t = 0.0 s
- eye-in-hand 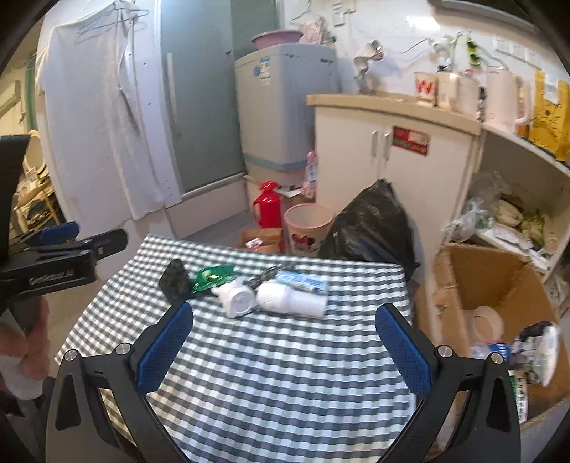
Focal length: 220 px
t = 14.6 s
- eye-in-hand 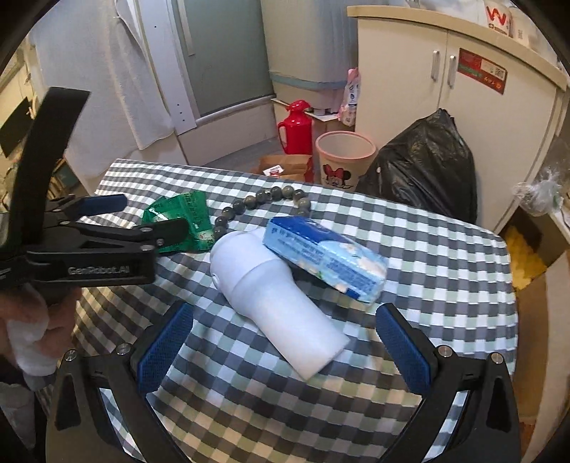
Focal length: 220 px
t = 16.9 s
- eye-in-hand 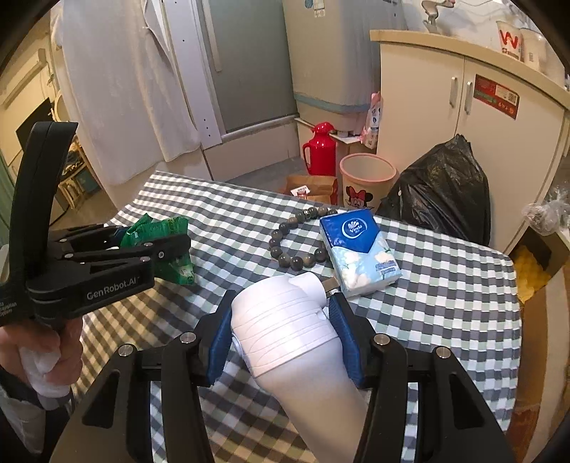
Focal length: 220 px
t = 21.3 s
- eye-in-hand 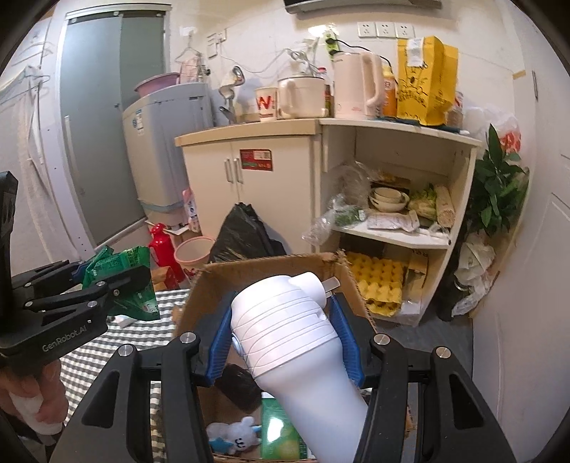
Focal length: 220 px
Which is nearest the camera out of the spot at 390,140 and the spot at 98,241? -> the spot at 390,140
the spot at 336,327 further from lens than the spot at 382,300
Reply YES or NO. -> NO
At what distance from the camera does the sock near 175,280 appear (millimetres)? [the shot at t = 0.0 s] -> 325 mm
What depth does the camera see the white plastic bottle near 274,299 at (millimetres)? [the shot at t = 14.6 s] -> 113 mm
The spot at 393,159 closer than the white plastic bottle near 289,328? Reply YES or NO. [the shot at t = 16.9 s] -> NO
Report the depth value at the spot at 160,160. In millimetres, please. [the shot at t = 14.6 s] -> 1002 mm
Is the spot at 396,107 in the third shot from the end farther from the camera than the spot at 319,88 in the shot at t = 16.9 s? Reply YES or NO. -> NO
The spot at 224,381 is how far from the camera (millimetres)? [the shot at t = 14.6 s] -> 110 mm
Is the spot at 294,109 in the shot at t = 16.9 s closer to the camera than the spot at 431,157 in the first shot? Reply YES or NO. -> NO
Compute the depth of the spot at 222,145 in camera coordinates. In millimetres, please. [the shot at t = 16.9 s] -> 1137 mm
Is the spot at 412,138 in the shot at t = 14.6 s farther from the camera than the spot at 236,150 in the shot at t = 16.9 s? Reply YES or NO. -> NO
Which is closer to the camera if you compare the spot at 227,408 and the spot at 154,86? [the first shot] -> the spot at 227,408
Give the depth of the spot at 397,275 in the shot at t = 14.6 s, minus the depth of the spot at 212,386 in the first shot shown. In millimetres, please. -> -77 mm
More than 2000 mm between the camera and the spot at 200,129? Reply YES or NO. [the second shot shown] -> NO
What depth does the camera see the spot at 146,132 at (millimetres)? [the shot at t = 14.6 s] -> 822 mm
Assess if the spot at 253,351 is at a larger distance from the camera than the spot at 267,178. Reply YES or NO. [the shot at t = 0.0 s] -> NO
